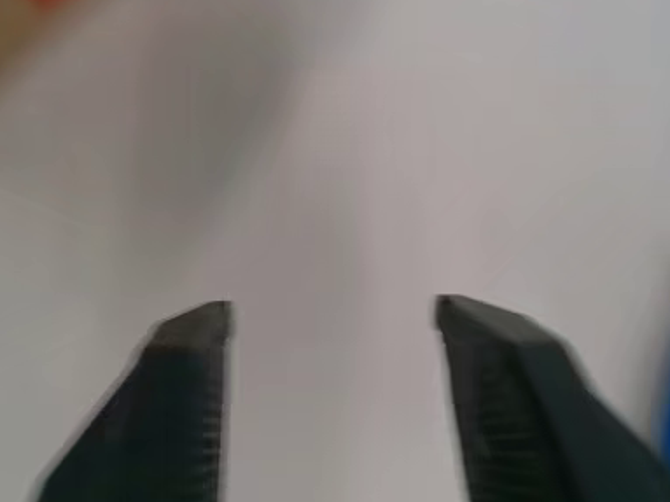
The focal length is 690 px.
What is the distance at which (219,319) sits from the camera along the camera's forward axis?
91 mm

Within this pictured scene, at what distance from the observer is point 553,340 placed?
0.254 feet

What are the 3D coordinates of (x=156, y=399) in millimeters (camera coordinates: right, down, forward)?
(-18, 15, 70)

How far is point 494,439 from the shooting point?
0.078 meters

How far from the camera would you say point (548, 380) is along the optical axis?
71 millimetres

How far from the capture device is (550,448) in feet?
0.212

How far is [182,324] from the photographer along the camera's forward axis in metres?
0.088

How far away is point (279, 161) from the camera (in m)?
0.211

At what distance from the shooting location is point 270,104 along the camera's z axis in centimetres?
22.3

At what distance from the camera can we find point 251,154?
0.212 meters
